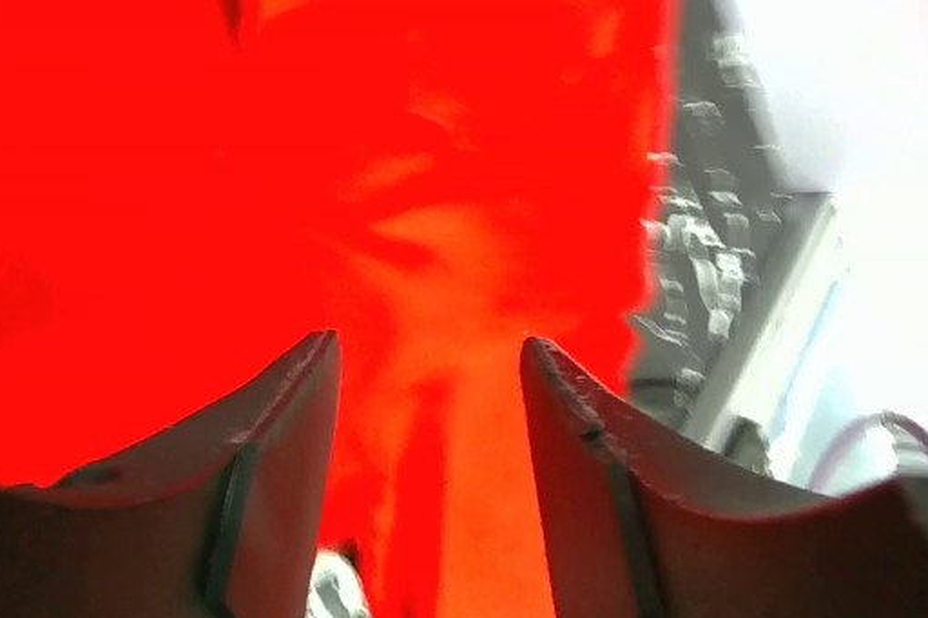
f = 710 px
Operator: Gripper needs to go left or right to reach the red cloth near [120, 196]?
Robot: Looks like left.
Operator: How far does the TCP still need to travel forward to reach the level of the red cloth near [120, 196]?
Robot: Still 5.8 cm.
